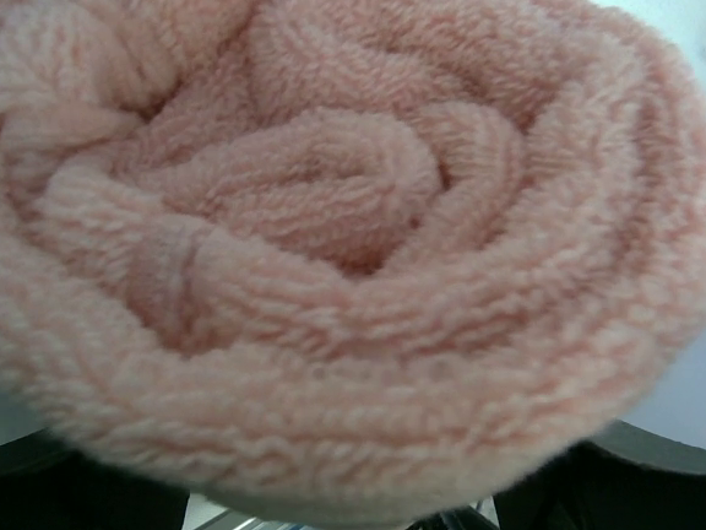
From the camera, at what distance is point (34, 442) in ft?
0.28

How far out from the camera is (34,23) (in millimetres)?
75

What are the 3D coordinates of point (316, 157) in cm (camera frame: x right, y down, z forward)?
(-0.5, -1.6, 7.1)

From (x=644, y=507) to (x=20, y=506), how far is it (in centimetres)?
7.8

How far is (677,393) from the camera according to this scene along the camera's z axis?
66.3cm

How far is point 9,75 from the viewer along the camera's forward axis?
0.243 ft

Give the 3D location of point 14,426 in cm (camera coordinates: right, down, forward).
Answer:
(-8.5, 4.0, 12.1)

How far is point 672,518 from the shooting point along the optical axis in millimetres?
50

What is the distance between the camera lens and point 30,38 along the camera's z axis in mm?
75

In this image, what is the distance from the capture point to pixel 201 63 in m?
0.08

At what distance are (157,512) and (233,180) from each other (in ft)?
0.25

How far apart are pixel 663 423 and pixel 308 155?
0.81m

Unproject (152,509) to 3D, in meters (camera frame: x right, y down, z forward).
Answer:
(-0.042, 0.051, 0.100)

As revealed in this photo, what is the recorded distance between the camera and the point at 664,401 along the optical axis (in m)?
0.68

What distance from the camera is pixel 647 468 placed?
0.06 metres
